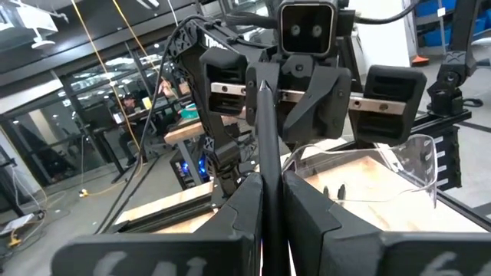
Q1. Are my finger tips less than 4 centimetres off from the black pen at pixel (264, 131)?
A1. yes

